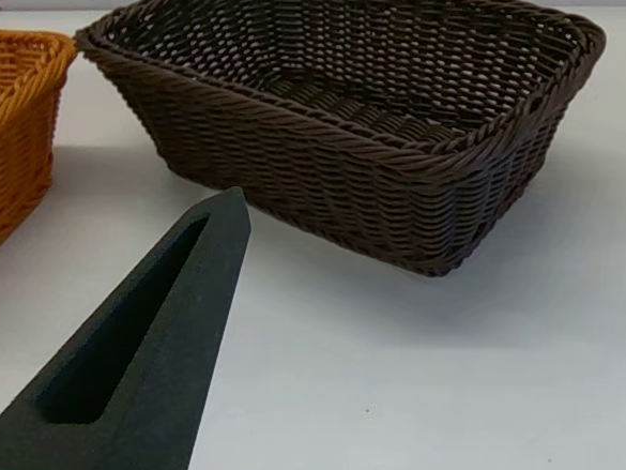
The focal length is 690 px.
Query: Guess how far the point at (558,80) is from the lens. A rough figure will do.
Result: 359 mm
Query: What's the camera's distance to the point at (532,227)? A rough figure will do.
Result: 416 mm
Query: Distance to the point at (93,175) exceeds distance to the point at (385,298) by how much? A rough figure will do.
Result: 149 mm
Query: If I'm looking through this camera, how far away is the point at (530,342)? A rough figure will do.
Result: 343 mm
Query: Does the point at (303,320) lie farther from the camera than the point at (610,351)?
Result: Yep
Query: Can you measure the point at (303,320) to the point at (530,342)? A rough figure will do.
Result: 122 mm
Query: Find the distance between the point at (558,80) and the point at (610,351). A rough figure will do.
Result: 148 mm
